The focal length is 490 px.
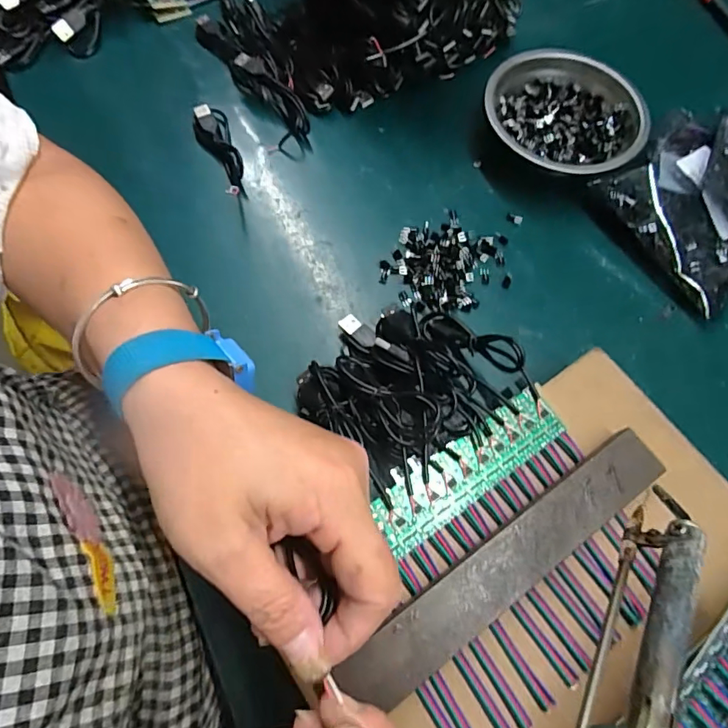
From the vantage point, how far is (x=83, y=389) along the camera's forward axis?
14.60 inches

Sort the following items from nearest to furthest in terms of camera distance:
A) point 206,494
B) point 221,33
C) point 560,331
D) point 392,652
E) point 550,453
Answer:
1. point 206,494
2. point 392,652
3. point 550,453
4. point 560,331
5. point 221,33

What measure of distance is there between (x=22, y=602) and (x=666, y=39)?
746 millimetres

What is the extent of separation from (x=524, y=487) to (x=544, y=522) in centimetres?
2.6

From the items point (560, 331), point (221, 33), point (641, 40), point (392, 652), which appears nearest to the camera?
point (392, 652)

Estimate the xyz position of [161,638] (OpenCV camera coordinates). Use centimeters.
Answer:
(-11.8, 15.9, 28.2)

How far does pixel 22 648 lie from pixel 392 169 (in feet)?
1.264

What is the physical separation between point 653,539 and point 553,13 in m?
0.637

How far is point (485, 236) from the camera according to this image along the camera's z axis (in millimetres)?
382

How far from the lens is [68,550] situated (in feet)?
0.714

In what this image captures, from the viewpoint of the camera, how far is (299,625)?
17.0cm

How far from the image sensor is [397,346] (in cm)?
31.1

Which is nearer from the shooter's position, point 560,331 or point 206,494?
point 206,494

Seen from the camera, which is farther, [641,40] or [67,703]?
[641,40]

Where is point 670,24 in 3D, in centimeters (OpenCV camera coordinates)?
(34.1, -37.8, 53.9)

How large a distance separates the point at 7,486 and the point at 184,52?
0.412m

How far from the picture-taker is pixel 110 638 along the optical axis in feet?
0.717

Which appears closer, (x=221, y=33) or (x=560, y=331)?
(x=560, y=331)

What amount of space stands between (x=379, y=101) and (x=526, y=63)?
5.08 inches

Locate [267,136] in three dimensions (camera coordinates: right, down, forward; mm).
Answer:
(-81, -191, 406)

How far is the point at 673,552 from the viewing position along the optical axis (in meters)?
0.179

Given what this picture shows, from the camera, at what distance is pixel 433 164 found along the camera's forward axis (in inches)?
16.19

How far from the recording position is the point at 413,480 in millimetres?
272
